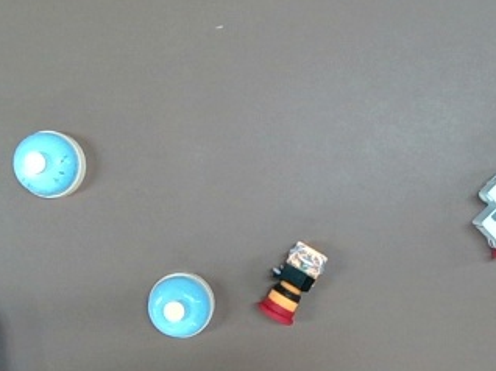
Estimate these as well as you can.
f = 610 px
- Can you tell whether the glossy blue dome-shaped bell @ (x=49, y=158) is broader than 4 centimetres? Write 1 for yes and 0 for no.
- 1
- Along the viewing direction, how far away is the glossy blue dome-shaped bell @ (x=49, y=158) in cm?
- 54.9 centimetres
